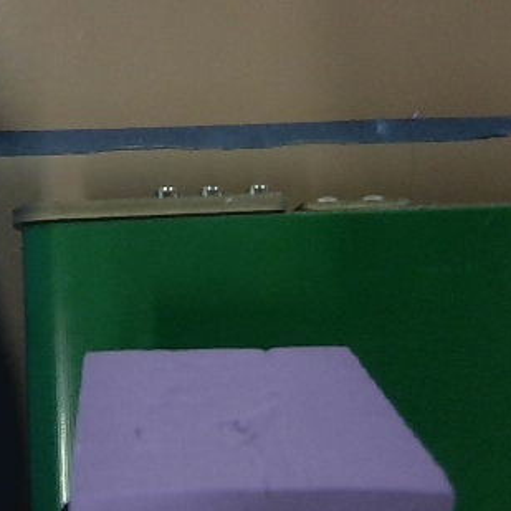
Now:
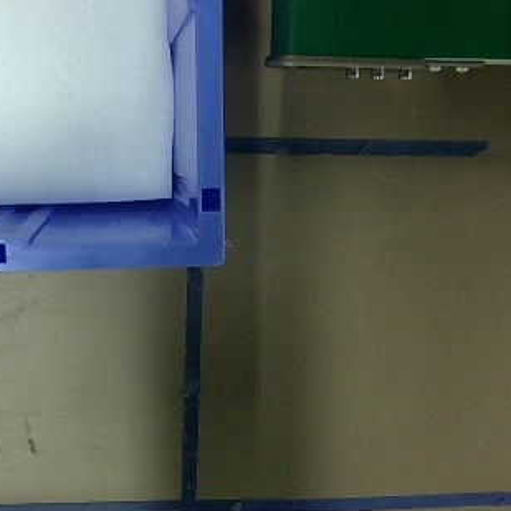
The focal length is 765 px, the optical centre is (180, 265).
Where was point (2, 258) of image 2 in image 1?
out of view
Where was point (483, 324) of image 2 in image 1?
out of view
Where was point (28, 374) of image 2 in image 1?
out of view
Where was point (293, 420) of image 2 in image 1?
out of view
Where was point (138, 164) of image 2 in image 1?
out of view
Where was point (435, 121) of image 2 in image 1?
out of view
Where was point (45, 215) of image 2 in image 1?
out of view
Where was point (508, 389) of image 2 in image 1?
out of view
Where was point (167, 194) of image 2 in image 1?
out of view
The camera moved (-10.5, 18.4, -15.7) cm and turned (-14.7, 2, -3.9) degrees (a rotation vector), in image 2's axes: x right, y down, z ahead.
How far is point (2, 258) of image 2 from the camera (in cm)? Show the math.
Match in image 1: out of view, so can't triangulate
Estimated depth ~ 33.6 cm
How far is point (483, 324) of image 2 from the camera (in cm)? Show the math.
Match in image 1: out of view, so can't triangulate
Estimated depth ~ 50.9 cm
